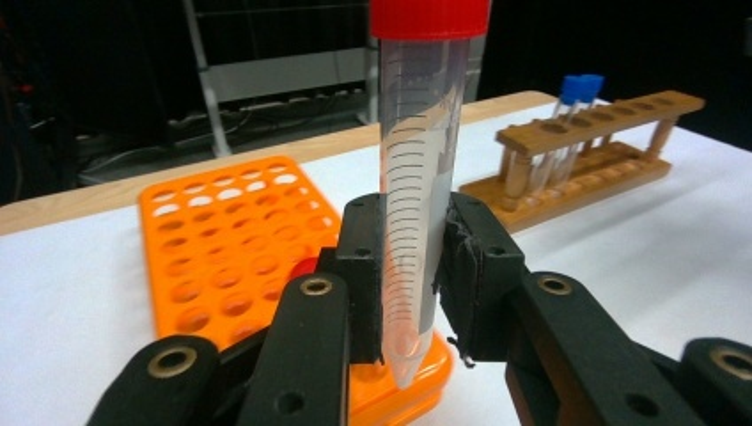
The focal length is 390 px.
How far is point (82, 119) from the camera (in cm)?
166.6
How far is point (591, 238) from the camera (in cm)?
33.5
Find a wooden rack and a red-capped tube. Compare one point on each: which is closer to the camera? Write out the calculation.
Wooden rack: at (614, 167), depth ≈ 40.9 cm
Red-capped tube: at (405, 20), depth ≈ 6.1 cm
Depths: 6.1 < 40.9
Closer: red-capped tube
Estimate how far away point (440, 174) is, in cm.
7.3
